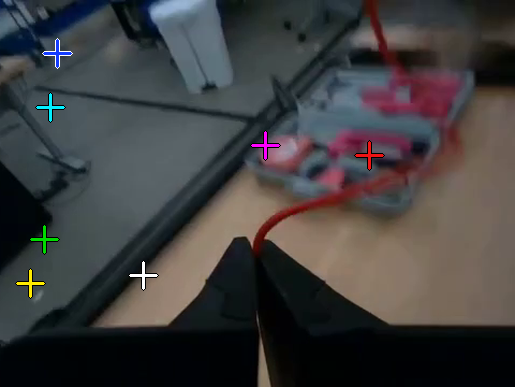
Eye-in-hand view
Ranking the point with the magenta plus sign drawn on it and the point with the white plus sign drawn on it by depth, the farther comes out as the point with the magenta plus sign drawn on it.
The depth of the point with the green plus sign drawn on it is 186 cm.
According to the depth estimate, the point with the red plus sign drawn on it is 42 cm from the camera.
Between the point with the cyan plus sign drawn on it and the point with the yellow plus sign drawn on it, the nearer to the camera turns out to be the point with the yellow plus sign drawn on it.
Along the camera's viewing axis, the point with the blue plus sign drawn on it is 449 cm out.
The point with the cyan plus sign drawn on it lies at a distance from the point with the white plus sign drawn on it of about 379 cm.
